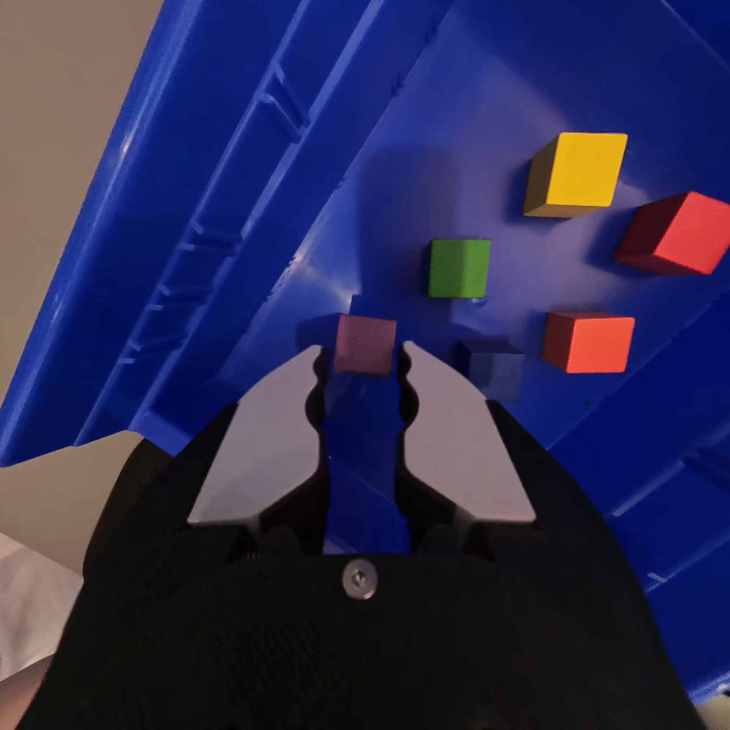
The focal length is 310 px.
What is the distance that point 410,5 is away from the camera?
0.107 metres

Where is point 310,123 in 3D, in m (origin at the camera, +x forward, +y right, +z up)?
(0.105, -0.019, 0.083)

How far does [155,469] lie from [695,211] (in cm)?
29.5

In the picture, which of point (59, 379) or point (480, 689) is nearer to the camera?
point (480, 689)

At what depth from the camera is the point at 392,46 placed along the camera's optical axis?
114 mm

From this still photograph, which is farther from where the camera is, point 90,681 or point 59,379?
point 59,379

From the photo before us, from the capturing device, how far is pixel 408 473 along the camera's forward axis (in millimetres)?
72

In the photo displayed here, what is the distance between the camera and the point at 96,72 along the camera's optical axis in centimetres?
14.9

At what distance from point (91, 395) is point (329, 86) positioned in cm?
13.2

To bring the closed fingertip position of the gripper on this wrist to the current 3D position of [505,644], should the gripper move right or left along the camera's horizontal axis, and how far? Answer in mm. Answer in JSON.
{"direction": "right", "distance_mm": 21}

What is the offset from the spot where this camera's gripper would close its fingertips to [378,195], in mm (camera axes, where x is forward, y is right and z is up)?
(7, 8, 78)

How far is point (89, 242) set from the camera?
71 mm

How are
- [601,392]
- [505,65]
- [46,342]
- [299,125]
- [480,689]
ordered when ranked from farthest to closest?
[601,392] → [505,65] → [299,125] → [46,342] → [480,689]

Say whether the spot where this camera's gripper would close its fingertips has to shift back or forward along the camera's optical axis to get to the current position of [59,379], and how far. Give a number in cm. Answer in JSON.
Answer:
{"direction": "back", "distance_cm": 5.5}

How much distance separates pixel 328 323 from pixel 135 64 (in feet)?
0.501

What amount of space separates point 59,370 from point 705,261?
23.5cm

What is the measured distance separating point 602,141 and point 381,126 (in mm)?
91

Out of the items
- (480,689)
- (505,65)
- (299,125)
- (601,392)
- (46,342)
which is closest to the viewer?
(480,689)

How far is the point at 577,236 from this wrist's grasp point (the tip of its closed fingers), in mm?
119

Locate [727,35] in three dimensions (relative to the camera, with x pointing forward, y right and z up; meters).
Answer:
(0.120, 0.142, 0.129)

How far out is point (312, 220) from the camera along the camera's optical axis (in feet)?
0.508

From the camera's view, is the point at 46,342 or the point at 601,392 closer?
the point at 46,342

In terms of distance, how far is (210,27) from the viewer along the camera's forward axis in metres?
0.062

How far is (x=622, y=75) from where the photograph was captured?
0.430ft

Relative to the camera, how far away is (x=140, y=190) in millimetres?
72

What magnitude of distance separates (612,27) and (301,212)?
150 mm

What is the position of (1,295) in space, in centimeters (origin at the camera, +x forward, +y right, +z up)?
(18.6, -22.0, 4.2)
